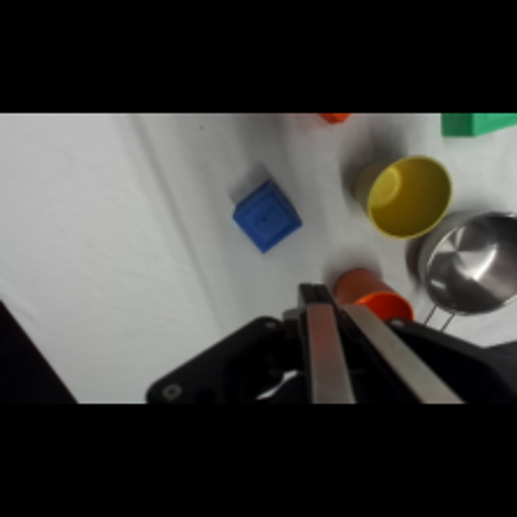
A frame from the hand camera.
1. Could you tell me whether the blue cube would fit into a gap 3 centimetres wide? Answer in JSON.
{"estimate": false}
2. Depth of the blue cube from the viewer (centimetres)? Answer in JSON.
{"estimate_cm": 30.6}
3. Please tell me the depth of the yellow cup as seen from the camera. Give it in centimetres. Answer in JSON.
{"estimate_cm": 32.6}
